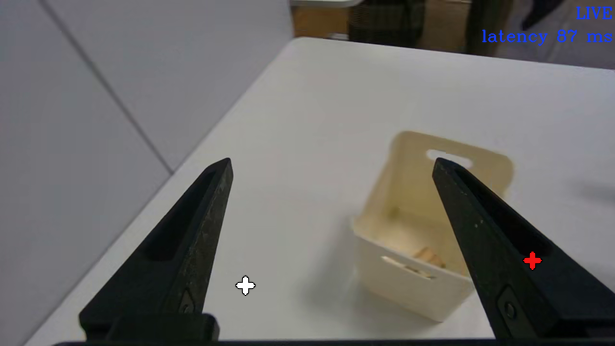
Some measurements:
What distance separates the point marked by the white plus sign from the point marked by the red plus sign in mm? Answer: 318
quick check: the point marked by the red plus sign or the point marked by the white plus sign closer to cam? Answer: point marked by the red plus sign
